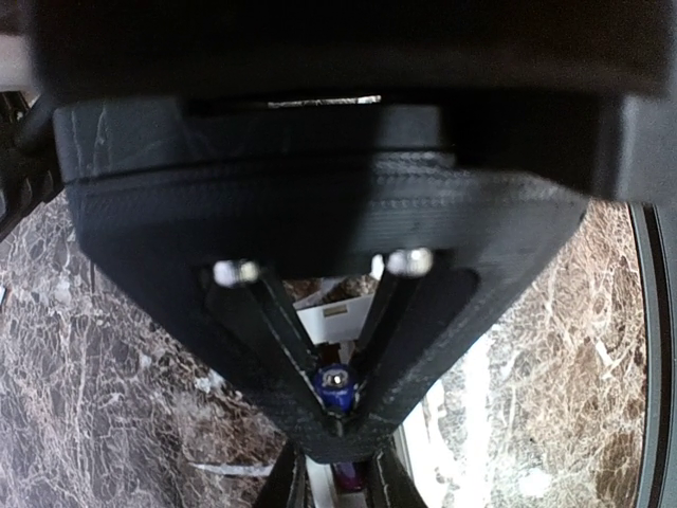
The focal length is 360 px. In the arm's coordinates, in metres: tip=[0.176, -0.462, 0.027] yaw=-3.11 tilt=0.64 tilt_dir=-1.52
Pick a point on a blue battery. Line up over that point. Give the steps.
Blue battery: pixel (336, 391)
Spot straight below the gripper: (339, 432)
Error right in the picture ~ 0.001 m
Error up in the picture ~ 0.021 m
Picture right, in the arm's axes = (cos(yaw), sin(yaw)) = (cos(-3.11), sin(-3.11)) = (-1.000, -0.032)
Picture up, in the arm's axes = (-sin(yaw), cos(yaw)) = (0.032, -1.000)
Move = error right * picture right + error up * picture up = 0.001 * (-1.000, -0.032) + 0.021 * (0.032, -1.000) = (0.000, -0.021) m
Target = tip + move = (0.176, -0.462) + (0.000, -0.021) = (0.176, -0.483) m
Distance to move = sqrt(0.000**2 + (-0.021)**2) = 0.021 m
Lined up to begin with (within 0.02 m)? 0.021 >= 0.02, so no
